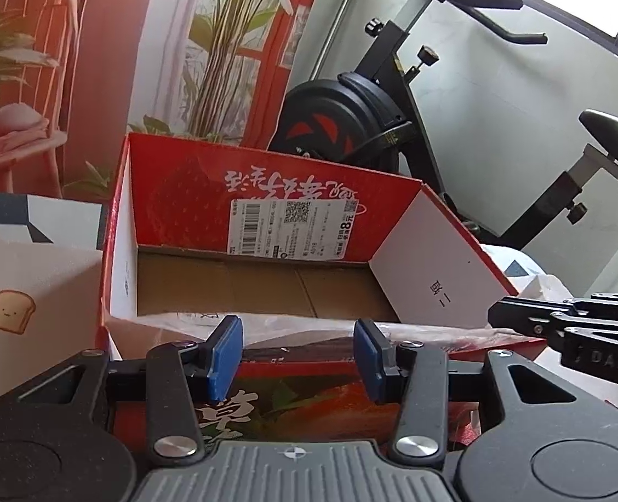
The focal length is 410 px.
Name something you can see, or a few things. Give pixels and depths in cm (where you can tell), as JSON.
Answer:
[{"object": "red cardboard box", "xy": [248, 187], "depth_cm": 37.0}, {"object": "exercise bike", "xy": [386, 122], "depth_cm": 102.5}, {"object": "clear plastic packet", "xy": [287, 325]}]

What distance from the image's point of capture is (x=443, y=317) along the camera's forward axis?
36.8 centimetres

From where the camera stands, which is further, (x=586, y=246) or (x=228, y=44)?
(x=586, y=246)

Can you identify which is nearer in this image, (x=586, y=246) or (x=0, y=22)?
(x=0, y=22)

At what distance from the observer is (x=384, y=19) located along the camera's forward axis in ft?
3.876

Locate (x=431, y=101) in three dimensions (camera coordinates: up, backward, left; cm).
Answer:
(47.6, -121.2, -39.9)

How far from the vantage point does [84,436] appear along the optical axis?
58 mm

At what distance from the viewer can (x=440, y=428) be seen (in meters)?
0.066

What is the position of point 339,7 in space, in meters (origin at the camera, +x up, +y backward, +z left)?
(0.843, -1.237, -0.112)

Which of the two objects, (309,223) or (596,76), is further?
(596,76)

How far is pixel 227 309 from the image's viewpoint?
36.4cm

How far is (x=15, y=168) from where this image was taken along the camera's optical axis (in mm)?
537

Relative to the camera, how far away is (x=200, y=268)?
389mm

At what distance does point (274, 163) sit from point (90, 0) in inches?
16.66

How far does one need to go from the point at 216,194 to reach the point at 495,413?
325 millimetres

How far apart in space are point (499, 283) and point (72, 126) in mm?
664

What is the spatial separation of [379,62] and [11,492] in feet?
3.658

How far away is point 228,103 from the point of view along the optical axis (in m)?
0.795
